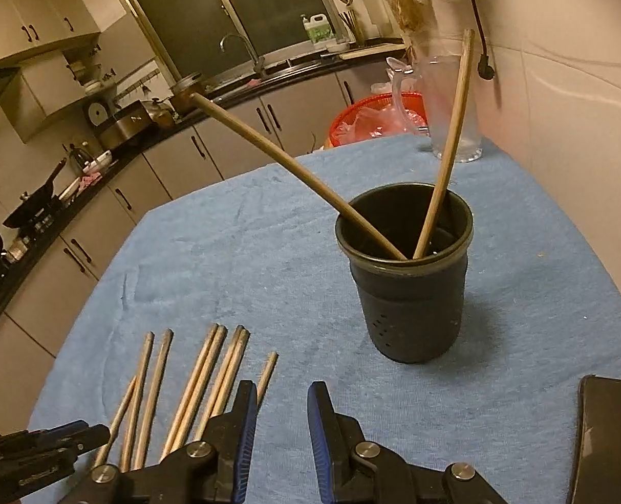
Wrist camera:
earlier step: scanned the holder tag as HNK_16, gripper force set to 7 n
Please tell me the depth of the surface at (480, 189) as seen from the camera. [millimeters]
342mm
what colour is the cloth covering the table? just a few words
light blue
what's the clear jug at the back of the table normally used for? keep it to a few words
holding and pouring drinks
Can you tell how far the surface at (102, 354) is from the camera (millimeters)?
315mm
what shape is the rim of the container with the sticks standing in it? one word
round
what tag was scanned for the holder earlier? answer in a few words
HNK_16
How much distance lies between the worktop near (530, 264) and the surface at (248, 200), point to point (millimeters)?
400mm
